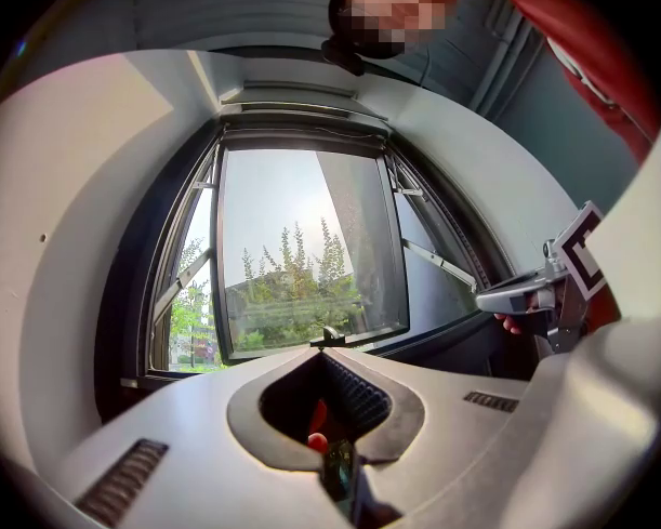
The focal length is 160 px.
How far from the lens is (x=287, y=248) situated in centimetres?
53.3

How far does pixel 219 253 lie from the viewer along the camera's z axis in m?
0.443

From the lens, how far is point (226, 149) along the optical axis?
466 millimetres

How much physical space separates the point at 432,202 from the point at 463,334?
1.305 ft

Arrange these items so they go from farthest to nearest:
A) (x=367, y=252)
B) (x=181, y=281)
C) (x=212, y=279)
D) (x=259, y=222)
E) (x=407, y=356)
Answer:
(x=367, y=252), (x=259, y=222), (x=212, y=279), (x=181, y=281), (x=407, y=356)

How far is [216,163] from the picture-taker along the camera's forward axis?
17.08 inches

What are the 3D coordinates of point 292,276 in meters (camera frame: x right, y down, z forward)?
(-0.126, 0.040, 0.532)

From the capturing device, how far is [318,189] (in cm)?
58.3

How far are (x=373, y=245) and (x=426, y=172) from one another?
1.083ft

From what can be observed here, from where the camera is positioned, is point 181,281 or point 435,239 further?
point 435,239

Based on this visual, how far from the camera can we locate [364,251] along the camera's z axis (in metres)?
0.627

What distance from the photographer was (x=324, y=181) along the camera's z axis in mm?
593

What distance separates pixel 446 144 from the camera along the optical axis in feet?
1.304

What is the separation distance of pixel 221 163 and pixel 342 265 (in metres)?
0.568

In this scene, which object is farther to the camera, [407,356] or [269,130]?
[269,130]

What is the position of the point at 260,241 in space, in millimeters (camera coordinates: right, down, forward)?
(-230, -76, 505)

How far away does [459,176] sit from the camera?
387 mm

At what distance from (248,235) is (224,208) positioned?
128 mm

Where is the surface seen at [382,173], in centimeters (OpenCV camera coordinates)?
(23.1, -40.2, 65.5)

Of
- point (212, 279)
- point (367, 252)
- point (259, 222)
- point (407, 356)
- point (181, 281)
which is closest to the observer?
point (407, 356)

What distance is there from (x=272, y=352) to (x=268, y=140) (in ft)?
2.467

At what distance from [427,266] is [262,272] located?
23.36 inches

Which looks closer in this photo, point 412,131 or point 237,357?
point 237,357
